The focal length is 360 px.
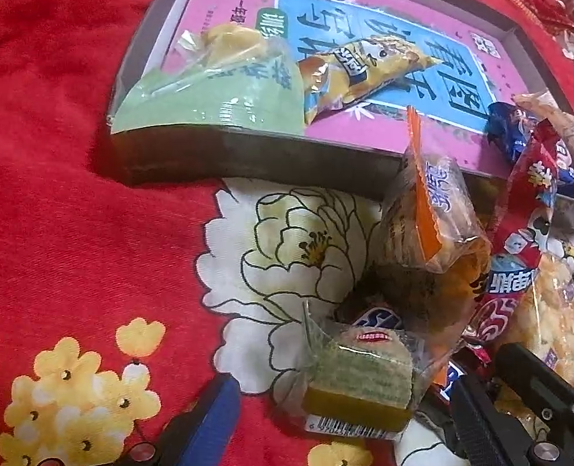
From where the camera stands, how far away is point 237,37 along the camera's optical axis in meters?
0.14

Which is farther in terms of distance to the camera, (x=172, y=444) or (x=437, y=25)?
(x=437, y=25)

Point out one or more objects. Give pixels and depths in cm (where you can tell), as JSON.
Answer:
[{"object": "yellow pack", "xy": [362, 69], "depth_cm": 16.5}, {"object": "pale green pack", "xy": [217, 98], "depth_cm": 12.1}, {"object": "red floral bedspread", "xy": [9, 179]}]

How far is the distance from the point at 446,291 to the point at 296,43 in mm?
166

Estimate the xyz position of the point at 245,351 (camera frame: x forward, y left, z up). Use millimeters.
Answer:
(120, 16, -41)

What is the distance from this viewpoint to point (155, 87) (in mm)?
122

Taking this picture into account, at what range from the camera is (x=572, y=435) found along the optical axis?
0.08 m

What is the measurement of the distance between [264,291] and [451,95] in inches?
7.21

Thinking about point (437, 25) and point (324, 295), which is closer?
point (324, 295)

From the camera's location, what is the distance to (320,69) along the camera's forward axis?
152 mm

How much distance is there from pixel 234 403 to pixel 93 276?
6.6cm

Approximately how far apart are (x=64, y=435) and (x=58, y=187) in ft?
0.29

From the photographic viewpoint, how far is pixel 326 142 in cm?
12.7

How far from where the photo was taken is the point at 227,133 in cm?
11.9

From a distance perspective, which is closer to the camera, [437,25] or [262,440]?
[262,440]

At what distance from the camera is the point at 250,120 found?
0.12 m

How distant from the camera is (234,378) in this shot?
0.357ft

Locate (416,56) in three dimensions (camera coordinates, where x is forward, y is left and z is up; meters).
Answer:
(0.174, -0.067, 0.102)
